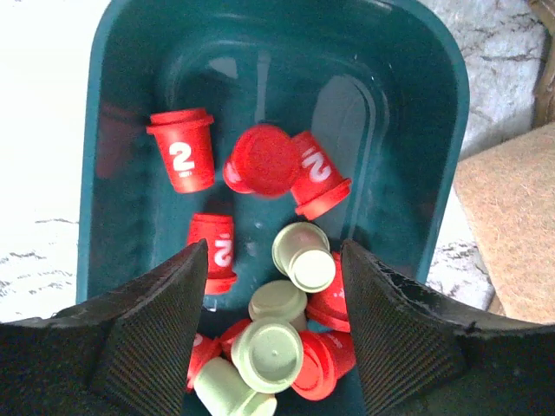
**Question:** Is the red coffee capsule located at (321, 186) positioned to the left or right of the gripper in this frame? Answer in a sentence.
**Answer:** To bring the tool in line with the red coffee capsule located at (321, 186), nudge it right.

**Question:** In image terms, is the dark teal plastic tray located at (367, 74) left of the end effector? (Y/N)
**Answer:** N

